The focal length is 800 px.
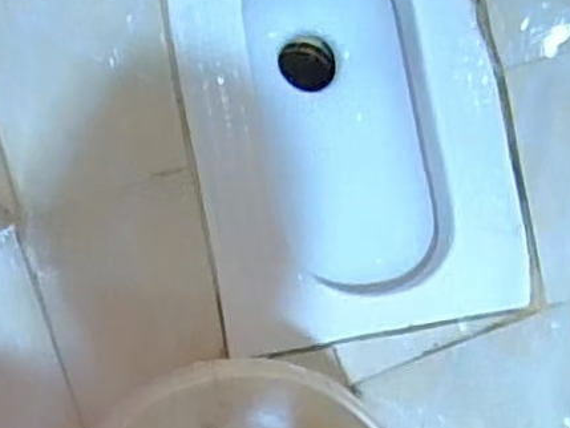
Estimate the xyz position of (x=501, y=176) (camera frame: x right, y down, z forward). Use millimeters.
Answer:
(267, -46, 990)

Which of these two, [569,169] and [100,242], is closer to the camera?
[100,242]

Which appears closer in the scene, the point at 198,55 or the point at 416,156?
the point at 198,55

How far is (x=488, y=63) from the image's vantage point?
0.99 meters

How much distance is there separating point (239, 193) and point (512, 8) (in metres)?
0.40

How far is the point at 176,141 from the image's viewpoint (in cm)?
93.0

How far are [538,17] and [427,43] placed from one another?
5.50 inches

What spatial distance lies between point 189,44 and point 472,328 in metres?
0.47

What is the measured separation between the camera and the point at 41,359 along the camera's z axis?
34.09 inches

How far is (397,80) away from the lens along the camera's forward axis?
3.467ft

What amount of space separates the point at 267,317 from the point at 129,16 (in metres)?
0.38

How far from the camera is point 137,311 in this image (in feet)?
2.94

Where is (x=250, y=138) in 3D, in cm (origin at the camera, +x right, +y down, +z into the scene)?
(-4.0, -8.7, 94.4)

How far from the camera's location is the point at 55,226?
88.3cm

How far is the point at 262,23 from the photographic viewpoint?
104.3cm

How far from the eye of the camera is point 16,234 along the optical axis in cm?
86.8

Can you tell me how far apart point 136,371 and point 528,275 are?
48.4 centimetres

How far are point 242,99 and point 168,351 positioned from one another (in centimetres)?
30.6

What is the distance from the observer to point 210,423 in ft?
2.70

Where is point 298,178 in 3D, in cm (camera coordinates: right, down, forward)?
(1.8, -4.8, 111.2)

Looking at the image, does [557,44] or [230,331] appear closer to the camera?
[230,331]
